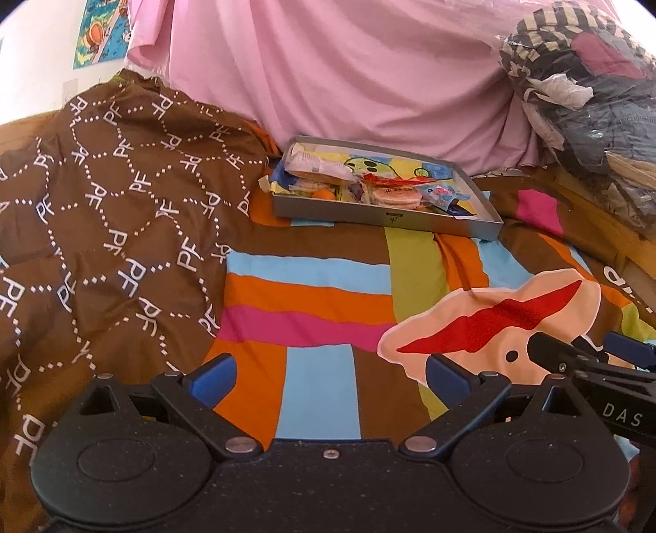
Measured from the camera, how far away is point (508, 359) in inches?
11.01

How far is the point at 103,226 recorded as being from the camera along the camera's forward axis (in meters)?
0.274

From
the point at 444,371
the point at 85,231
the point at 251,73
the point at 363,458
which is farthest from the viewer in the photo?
the point at 251,73

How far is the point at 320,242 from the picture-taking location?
1.299 ft

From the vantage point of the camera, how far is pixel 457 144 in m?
0.587

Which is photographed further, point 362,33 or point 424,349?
point 362,33

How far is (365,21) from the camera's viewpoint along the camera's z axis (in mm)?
455

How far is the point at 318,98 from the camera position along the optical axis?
527 mm

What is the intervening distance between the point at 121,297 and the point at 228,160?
0.812ft

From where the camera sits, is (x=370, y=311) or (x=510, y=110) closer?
(x=370, y=311)

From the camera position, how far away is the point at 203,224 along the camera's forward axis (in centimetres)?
34.2

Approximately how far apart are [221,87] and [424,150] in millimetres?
442

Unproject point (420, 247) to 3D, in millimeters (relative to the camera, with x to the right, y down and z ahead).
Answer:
(122, -51, 408)

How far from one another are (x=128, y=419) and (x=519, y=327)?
37.0cm

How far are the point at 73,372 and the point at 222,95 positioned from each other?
1.815 ft

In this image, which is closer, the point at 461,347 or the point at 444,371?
the point at 444,371

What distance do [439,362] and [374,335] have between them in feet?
0.655

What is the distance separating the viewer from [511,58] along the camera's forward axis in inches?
15.17

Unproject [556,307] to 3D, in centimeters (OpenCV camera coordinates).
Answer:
(28.5, 2.9, 31.5)

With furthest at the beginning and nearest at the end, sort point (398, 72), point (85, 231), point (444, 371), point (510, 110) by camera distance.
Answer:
point (510, 110), point (398, 72), point (85, 231), point (444, 371)

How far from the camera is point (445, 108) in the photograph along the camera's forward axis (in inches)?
21.42

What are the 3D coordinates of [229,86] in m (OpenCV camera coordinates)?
(-0.199, -0.386, 0.488)

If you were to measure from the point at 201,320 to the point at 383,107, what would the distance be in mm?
530
